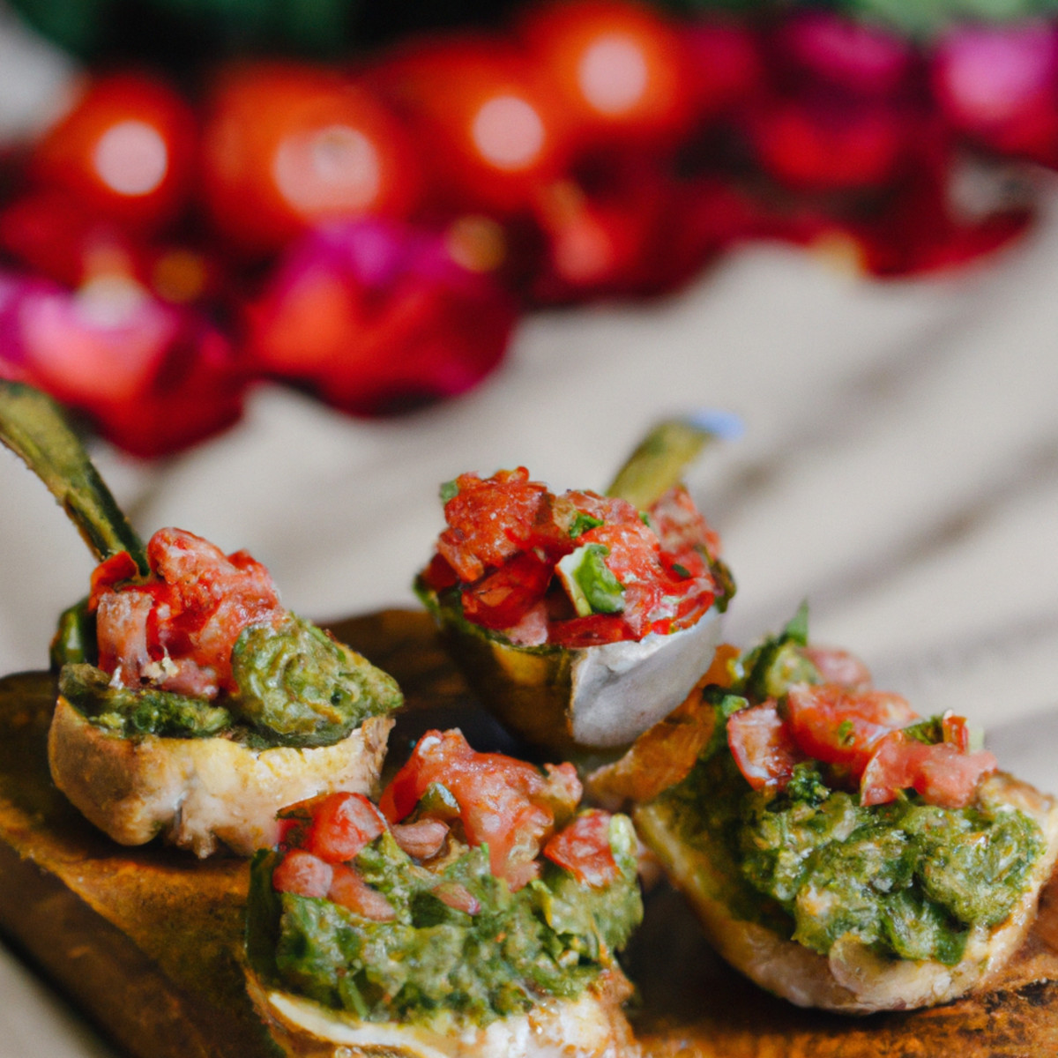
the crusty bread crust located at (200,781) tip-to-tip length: 0.042 meters
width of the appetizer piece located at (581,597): 0.041 meters
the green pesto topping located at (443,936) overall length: 0.048 meters
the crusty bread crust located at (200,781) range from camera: 0.244 meters
